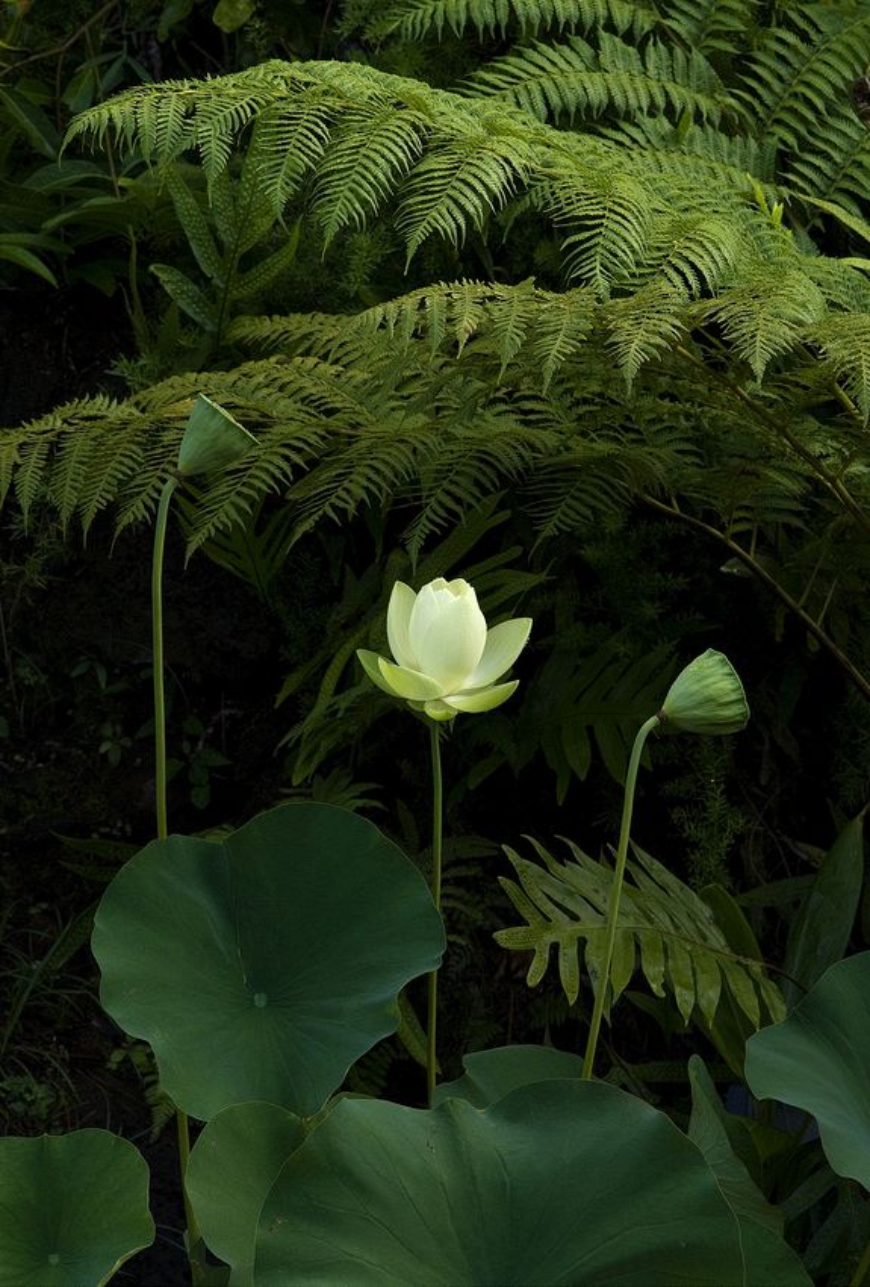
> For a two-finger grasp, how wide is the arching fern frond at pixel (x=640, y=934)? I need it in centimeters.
The true width of the arching fern frond at pixel (x=640, y=934) is 17 centimetres.
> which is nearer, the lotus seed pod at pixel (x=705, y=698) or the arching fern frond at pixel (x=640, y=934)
Of the two, the lotus seed pod at pixel (x=705, y=698) and the arching fern frond at pixel (x=640, y=934), the one nearest the camera is the lotus seed pod.
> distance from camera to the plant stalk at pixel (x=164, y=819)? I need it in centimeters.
The depth of the plant stalk at pixel (x=164, y=819) is 188 centimetres.
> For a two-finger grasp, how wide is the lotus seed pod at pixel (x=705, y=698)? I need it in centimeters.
Width-wise, the lotus seed pod at pixel (x=705, y=698) comes in at 8 centimetres.
